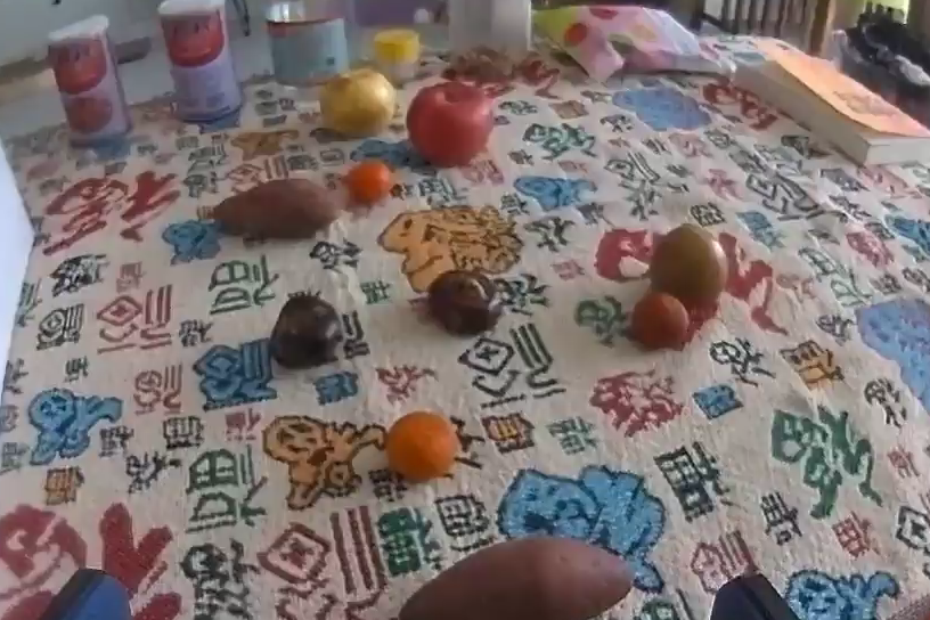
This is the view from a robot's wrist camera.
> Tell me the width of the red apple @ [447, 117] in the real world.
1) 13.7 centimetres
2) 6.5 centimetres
2)
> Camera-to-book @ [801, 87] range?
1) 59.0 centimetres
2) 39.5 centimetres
1)
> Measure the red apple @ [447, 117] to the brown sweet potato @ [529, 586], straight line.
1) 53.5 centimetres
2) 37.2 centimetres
2)
